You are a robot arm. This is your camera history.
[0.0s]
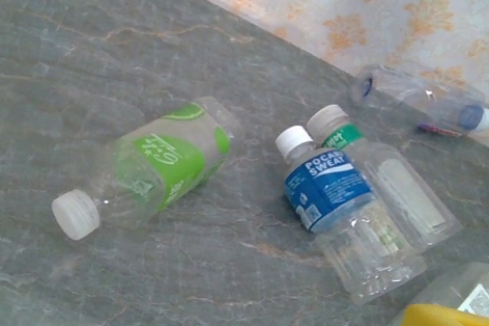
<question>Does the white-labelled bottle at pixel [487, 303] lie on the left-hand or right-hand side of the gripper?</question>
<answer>Right.</answer>
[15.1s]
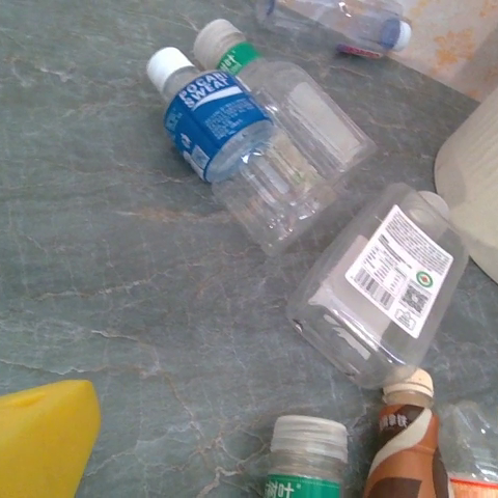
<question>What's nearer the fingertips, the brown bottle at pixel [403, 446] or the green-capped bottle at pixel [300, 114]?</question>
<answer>The brown bottle.</answer>
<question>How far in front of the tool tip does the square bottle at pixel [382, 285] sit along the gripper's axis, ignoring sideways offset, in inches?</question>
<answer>6.2 inches.</answer>
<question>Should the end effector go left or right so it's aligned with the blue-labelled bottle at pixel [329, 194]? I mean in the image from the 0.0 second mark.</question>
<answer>Right.</answer>
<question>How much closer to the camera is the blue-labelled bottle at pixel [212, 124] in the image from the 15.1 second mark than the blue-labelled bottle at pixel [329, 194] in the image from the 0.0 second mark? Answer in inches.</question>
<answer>2.9 inches.</answer>
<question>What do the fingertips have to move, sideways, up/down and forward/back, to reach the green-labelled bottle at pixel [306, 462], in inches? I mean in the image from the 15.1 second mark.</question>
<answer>0.1 inches right / 4.3 inches down / 2.5 inches forward.</answer>
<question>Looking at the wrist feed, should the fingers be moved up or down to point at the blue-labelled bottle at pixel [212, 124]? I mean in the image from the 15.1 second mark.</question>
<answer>Up.</answer>
